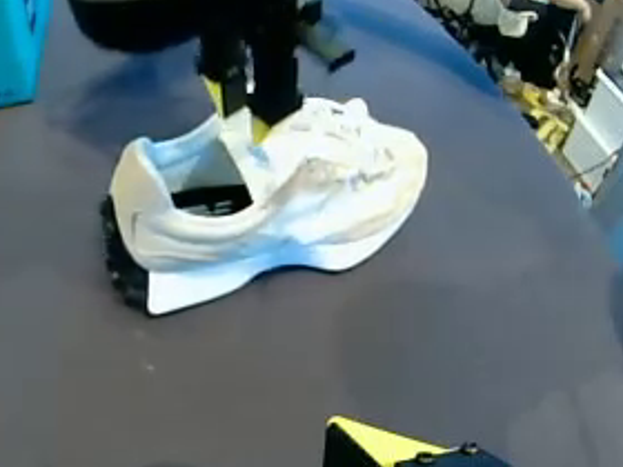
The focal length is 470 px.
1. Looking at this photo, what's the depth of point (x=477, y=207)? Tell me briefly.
The camera is separated from point (x=477, y=207) by 47.9cm.
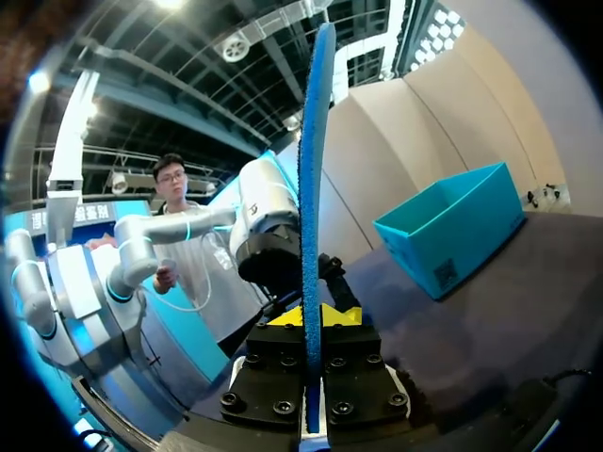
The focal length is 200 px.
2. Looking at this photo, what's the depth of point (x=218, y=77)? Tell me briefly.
The camera is separated from point (x=218, y=77) by 335.6cm.
